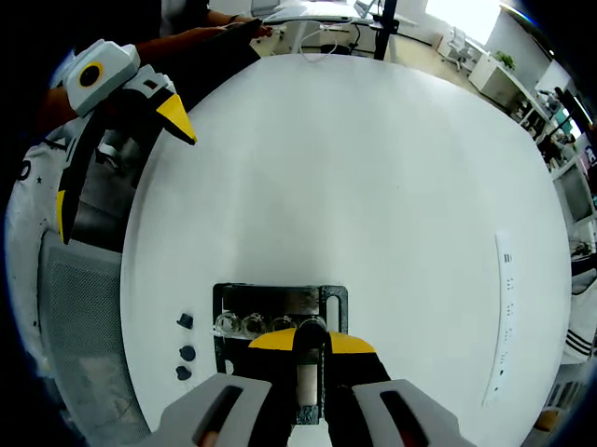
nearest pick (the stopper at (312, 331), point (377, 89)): the stopper at (312, 331)
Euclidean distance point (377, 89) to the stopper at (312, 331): 391 mm
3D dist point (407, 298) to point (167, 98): 287 mm
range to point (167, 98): 91 mm
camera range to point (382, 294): 189 mm
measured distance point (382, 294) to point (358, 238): 65 mm
